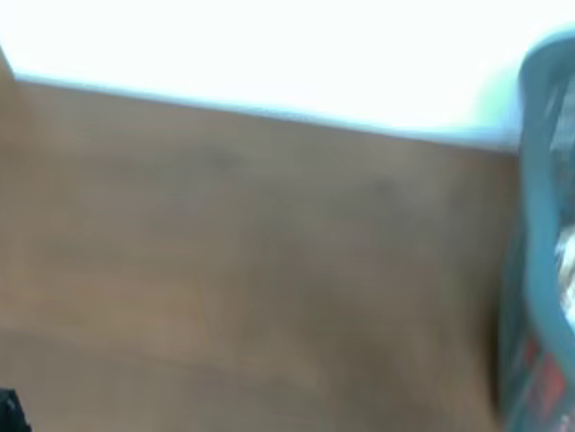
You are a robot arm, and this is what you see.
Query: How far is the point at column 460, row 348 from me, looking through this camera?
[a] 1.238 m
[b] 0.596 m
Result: [b]
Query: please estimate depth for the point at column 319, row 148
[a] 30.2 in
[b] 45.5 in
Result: [a]
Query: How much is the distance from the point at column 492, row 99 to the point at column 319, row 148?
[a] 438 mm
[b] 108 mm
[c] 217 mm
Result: [c]
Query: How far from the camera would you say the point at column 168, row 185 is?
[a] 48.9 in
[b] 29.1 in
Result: [b]
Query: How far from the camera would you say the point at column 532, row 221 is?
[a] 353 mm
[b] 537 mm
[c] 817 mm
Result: [a]
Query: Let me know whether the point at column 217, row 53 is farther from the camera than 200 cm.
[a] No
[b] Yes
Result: [a]
